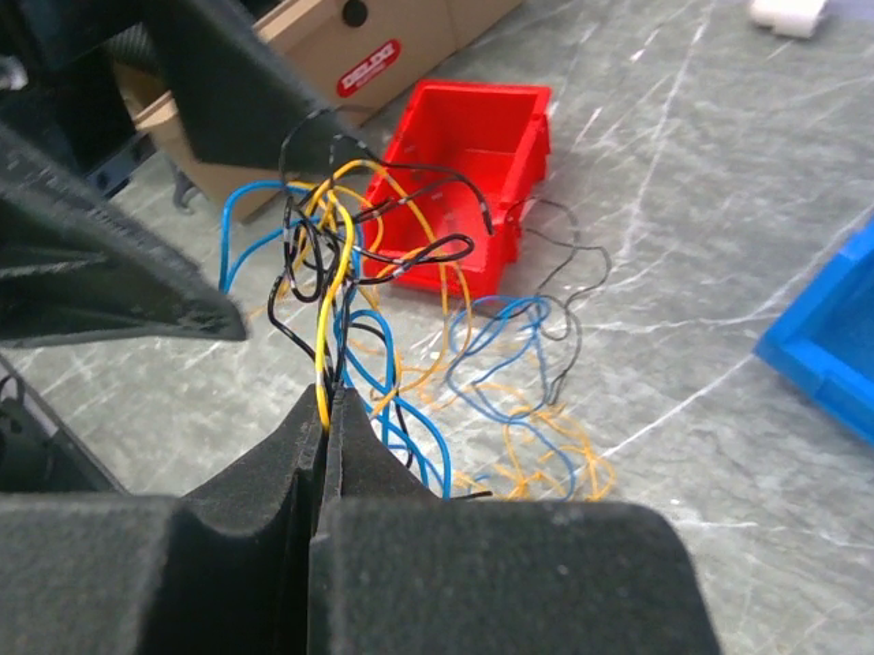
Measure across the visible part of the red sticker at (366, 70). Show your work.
Physical size ≈ 7.8 cm
Edges: (337, 93), (399, 46)
Apparent size = sqrt((399 - 337)^2 + (93 - 46)^2) = 78 px
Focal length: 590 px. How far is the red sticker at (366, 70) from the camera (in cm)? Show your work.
Depth = focal length * physical size / apparent size = 590 * 7.8 / 78 = 59.0 cm
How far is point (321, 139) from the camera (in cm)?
19.6
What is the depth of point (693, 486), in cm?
39.5
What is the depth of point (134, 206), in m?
0.707
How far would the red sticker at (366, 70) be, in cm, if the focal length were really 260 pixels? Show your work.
Depth = focal length * physical size / apparent size = 260 * 7.8 / 78 = 26.0 cm
